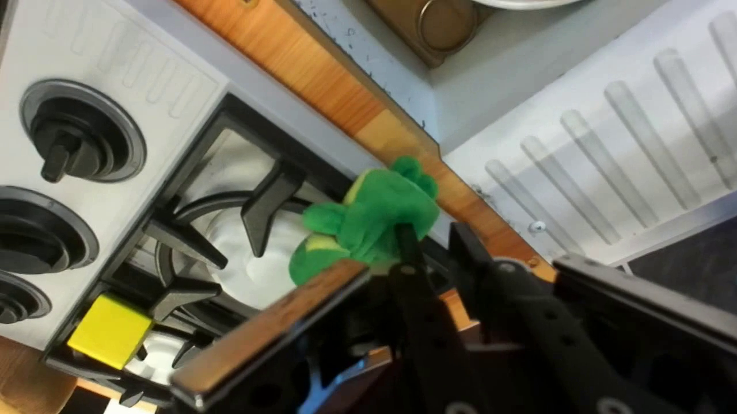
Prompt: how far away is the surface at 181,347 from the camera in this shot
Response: Roughly 26.1 centimeters.

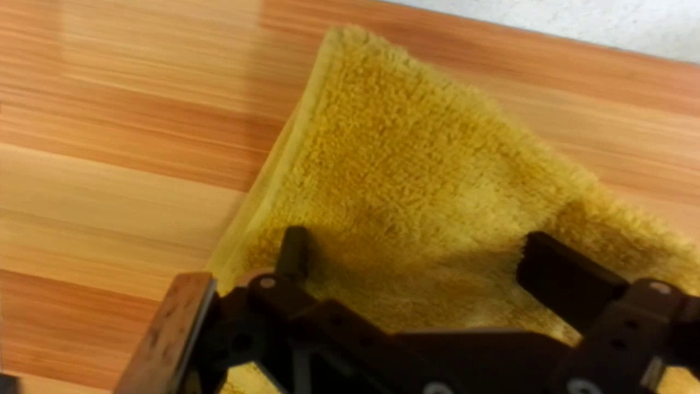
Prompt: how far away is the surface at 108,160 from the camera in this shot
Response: Roughly 15.5 centimeters.

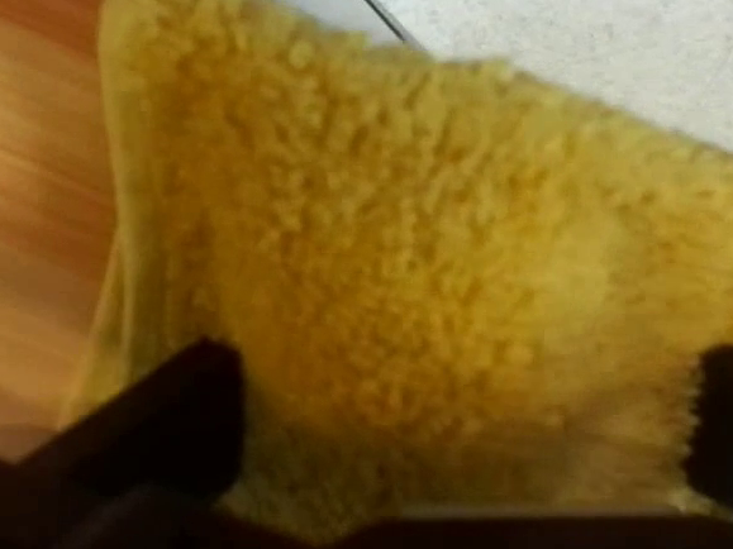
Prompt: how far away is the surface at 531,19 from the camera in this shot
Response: Roughly 68.1 centimeters.

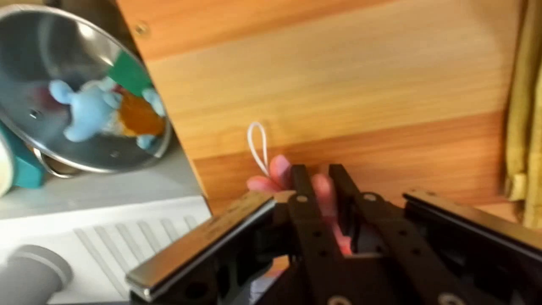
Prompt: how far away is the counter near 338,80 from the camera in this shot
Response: Roughly 15.3 centimeters.

